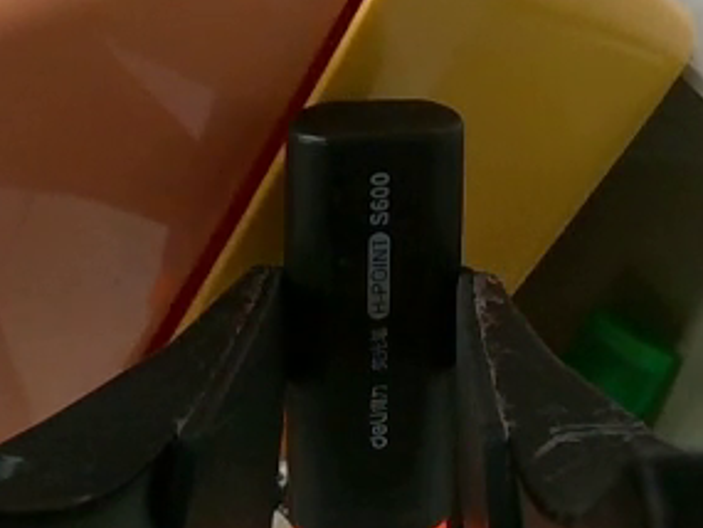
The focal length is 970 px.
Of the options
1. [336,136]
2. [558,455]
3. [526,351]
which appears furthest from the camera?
[336,136]

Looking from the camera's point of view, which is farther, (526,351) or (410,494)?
(410,494)

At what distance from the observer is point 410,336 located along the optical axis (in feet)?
0.461

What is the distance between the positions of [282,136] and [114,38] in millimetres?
32

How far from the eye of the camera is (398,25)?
0.132 metres

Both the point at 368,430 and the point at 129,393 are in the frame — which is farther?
the point at 368,430

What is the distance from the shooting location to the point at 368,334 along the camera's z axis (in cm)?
13.9

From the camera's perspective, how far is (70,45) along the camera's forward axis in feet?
0.364

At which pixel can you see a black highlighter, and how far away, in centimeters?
(371, 287), 13.7 centimeters

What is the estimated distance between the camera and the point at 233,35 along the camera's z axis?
0.398 ft

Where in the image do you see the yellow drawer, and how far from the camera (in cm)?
[504,77], 15.1 cm

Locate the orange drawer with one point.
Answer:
[8,149]

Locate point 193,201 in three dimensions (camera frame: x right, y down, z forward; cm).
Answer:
(-2.2, -0.9, 13.9)

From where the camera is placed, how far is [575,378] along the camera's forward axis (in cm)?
9.9

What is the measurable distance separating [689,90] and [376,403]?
0.090m

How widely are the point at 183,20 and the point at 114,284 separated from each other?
4.4 centimetres

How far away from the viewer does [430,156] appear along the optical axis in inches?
5.25

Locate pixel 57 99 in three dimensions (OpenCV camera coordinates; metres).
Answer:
(-0.035, -0.020, 0.115)

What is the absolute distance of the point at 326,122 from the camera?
13.2cm

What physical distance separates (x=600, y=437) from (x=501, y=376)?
1.7cm
